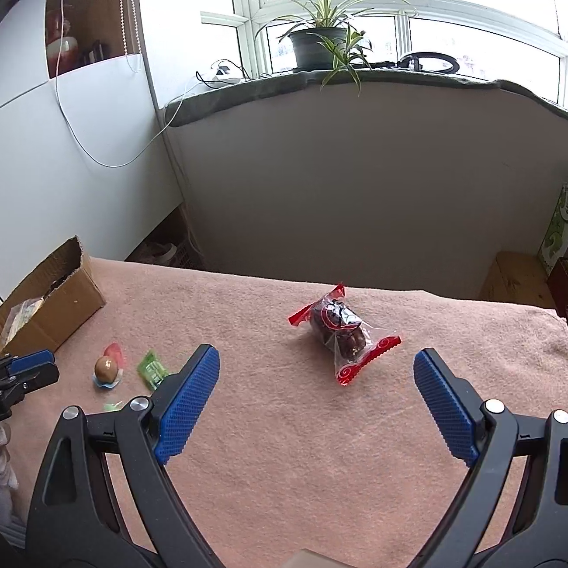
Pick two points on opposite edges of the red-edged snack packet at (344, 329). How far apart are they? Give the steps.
Physical span ≈ 6.1 cm
Edges: (319, 299), (370, 360)
Span in pixels = √((370 - 319)² + (360 - 299)²) = 80 px
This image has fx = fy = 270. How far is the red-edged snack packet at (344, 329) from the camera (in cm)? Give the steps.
Depth = focal length · physical span / span in pixels = 270 · 6.1 / 80 = 20.6 cm
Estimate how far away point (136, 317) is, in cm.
25.5
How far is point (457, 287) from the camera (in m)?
0.757
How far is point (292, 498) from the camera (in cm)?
12.9
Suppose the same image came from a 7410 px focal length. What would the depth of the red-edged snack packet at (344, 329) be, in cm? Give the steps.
Depth = focal length · physical span / span in pixels = 7410 · 6.1 / 80 = 565.0 cm
